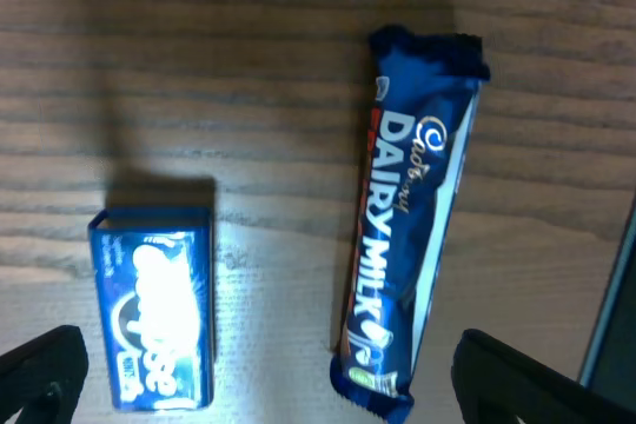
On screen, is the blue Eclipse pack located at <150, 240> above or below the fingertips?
above
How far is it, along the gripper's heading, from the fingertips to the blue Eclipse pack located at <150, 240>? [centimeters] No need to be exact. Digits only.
4
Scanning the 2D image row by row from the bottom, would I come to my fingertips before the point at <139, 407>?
no
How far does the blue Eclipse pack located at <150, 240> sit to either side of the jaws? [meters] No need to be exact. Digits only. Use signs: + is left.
0.04
